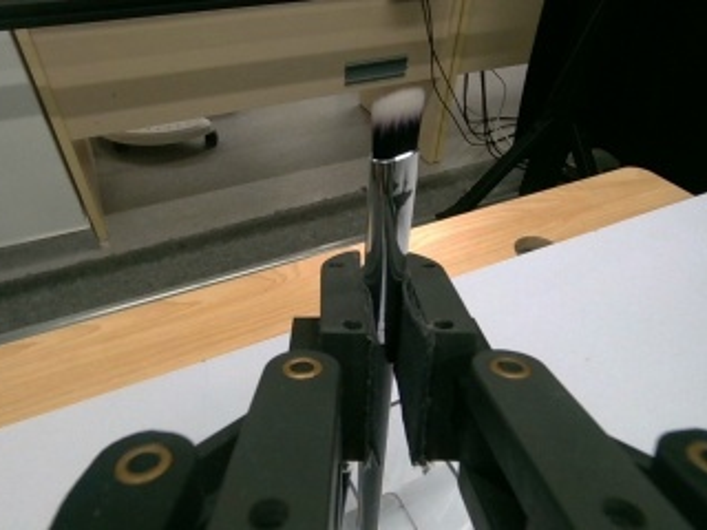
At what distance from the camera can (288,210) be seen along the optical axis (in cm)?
154.1

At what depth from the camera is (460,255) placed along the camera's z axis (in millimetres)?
486

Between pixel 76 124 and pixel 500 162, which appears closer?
pixel 76 124

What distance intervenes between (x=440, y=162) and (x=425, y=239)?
4.616ft

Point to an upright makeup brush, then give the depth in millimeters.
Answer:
(389,199), 88 millimeters

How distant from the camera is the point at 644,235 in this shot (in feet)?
1.62

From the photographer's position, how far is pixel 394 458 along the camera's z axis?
299mm

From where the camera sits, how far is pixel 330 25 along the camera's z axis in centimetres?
132.3

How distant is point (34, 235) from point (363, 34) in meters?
1.08

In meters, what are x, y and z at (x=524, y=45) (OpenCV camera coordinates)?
(0.598, -0.770, 1.700)

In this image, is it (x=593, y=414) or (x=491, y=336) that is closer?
(x=593, y=414)

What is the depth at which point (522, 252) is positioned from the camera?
496mm

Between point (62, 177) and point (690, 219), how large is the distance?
4.280 feet

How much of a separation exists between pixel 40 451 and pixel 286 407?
31.2 centimetres

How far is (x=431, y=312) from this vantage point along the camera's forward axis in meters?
0.08

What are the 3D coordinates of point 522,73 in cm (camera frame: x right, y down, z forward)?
(67.7, -76.9, 195.4)

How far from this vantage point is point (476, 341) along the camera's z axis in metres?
0.08

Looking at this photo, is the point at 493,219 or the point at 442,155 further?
the point at 442,155
